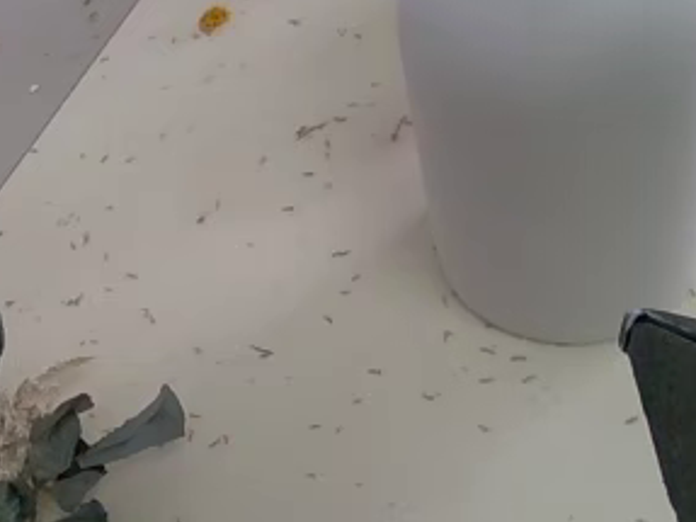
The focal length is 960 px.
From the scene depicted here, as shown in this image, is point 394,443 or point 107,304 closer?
point 394,443

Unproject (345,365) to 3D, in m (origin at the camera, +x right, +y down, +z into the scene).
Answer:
(-0.001, 0.032, 0.291)

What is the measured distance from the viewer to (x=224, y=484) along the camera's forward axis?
0.28m

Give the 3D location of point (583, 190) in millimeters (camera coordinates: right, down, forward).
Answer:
(54, -16, 232)

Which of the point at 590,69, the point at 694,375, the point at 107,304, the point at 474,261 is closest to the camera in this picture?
the point at 694,375

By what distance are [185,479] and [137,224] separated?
0.11 m

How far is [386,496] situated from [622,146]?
11.0 cm

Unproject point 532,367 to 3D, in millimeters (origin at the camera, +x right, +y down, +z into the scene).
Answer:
(51, 30, 279)

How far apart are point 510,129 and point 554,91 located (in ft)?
0.05

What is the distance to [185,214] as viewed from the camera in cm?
34.3

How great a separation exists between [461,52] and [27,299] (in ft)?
0.63

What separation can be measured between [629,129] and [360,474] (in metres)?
0.12

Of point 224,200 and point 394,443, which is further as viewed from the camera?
point 224,200

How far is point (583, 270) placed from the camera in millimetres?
256

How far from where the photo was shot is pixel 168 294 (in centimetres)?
32.1

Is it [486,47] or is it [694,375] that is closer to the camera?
[694,375]

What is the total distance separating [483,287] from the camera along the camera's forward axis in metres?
0.27

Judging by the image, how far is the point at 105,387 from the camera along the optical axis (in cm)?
30.3

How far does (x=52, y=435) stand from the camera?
266mm

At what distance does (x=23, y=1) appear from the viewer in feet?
1.49

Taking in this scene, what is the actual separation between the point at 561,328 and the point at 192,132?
0.17 meters

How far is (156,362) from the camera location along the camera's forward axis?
0.30 metres

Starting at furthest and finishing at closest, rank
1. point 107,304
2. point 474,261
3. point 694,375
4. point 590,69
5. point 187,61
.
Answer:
point 187,61
point 107,304
point 474,261
point 590,69
point 694,375
